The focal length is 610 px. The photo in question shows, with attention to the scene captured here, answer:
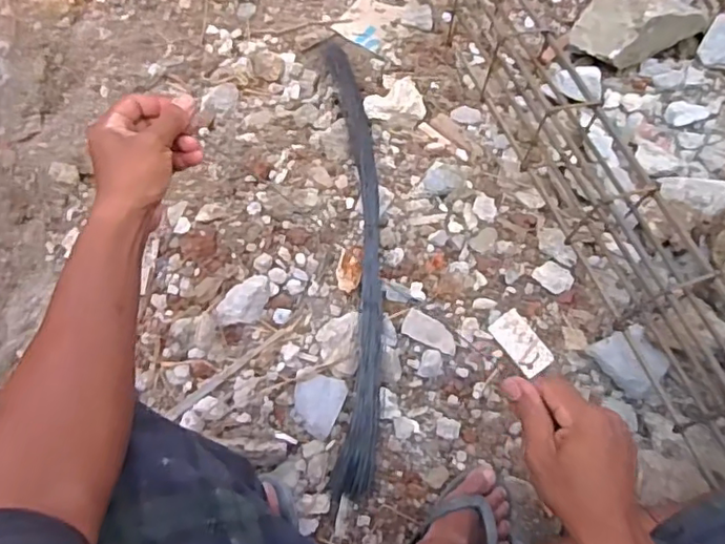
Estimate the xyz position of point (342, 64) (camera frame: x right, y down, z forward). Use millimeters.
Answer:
(-38, -390, 1140)

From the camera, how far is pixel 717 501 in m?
0.59

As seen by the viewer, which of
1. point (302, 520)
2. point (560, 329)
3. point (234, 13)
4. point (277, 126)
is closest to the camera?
point (302, 520)

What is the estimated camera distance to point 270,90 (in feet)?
3.68

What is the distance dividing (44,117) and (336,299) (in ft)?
2.49

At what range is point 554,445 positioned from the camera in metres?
0.46

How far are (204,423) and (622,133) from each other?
889 mm

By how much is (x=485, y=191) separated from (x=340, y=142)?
0.26 m

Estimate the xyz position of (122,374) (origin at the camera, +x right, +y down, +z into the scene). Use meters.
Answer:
(-0.181, 0.077, 0.459)

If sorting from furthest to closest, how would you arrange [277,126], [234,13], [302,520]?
[234,13]
[277,126]
[302,520]

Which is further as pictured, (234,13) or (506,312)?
(234,13)

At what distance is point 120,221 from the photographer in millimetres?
492

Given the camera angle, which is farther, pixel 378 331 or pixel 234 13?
pixel 234 13

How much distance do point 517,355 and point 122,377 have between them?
59.7 centimetres

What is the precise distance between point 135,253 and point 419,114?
2.315 feet

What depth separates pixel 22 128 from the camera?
1.24 meters

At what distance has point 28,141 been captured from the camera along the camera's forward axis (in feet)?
3.98

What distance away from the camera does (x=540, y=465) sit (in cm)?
45.8

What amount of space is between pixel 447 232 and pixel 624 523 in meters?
0.59

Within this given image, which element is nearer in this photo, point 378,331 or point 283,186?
point 378,331

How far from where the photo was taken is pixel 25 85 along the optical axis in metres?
1.28

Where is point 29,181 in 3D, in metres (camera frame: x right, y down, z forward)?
(-0.644, -0.176, 1.175)

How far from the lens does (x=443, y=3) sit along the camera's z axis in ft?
3.88
